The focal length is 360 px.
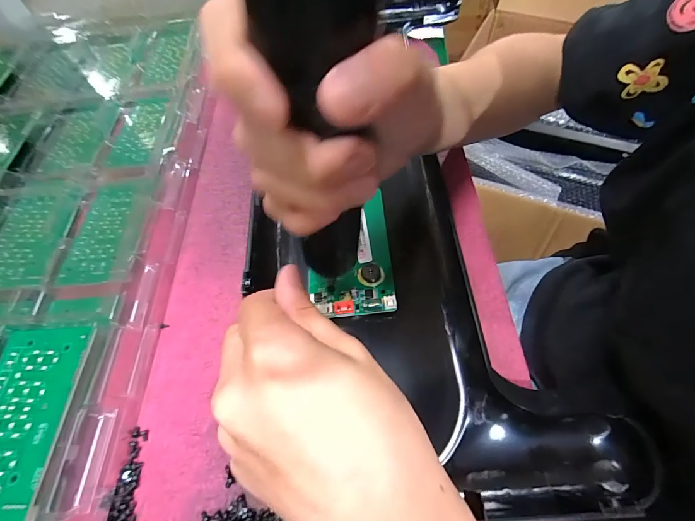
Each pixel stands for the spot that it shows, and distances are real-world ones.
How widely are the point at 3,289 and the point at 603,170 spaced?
3.138 feet

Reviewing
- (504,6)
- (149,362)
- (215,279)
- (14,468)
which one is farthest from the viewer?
(504,6)

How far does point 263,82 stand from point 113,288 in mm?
231

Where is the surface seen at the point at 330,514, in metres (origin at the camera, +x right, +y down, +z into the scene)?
(-0.006, 0.088, 0.124)

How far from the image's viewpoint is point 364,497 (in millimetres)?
122

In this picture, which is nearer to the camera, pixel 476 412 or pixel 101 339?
pixel 476 412

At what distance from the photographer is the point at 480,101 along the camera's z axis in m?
0.234

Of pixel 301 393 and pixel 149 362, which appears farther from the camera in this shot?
pixel 149 362

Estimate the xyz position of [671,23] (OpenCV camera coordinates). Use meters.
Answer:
(0.200, -0.147, 0.223)

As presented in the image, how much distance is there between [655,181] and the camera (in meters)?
0.266

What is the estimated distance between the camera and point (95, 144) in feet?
1.132

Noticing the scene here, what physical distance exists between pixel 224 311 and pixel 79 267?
12.2cm

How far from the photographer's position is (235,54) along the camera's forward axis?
10.5 cm

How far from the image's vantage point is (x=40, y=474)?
0.194m

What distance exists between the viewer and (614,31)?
258 millimetres

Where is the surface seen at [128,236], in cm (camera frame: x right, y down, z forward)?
(-17.6, -2.0, 29.0)

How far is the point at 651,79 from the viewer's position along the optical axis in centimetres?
24.3

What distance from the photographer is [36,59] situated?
0.437 metres

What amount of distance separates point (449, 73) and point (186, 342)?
0.240m

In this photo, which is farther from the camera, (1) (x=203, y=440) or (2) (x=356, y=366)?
(1) (x=203, y=440)

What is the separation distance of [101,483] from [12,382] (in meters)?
0.085

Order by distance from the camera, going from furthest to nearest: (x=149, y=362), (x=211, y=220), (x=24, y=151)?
(x=24, y=151) → (x=211, y=220) → (x=149, y=362)

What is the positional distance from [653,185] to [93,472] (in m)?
0.422
